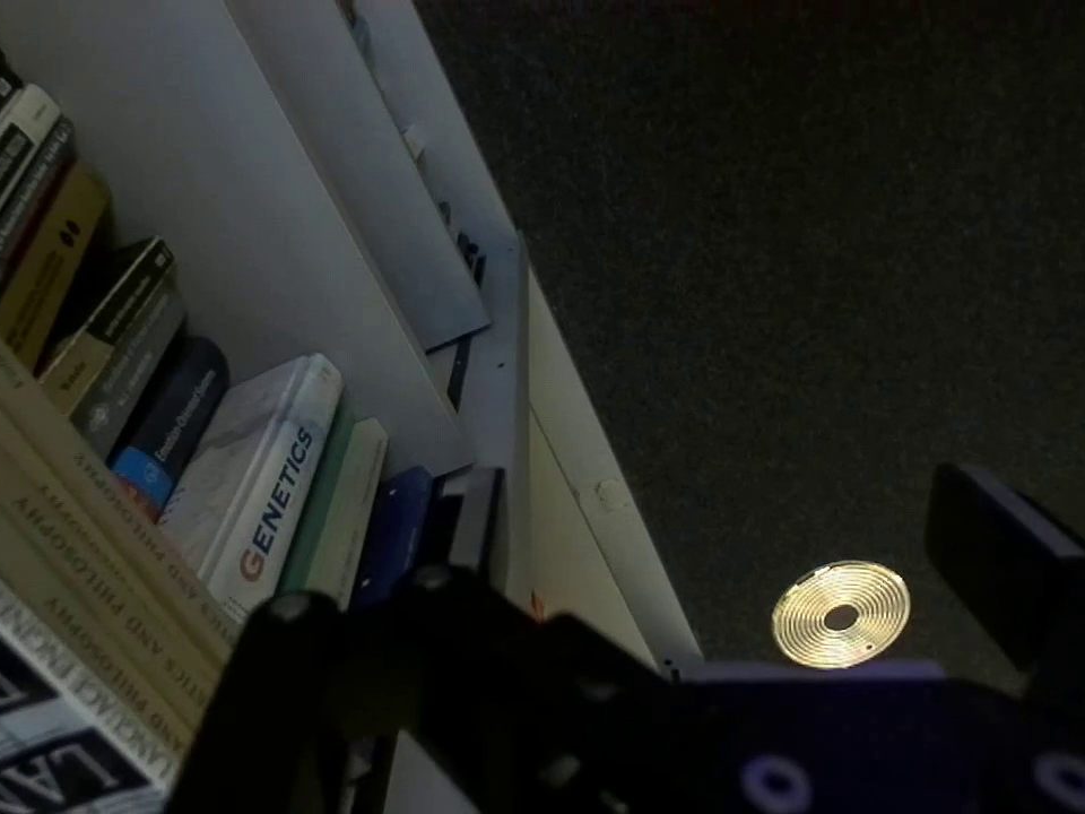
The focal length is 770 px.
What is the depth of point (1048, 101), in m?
1.299
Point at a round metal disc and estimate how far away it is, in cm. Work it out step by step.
Location: (848, 586)
Edge pixels: (777, 639), (906, 588)
Apparent span = sqrt((906 - 777)**2 + (639 - 588)**2) = 139 px
Actual span ~ 31.3 cm
Distance from the camera = focal length * actual span / apparent span = 770 * 31.3 / 139 = 173.4 cm
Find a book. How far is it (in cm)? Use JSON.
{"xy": [235, 504], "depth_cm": 42.7}
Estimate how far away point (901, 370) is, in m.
1.510
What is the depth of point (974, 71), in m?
1.273
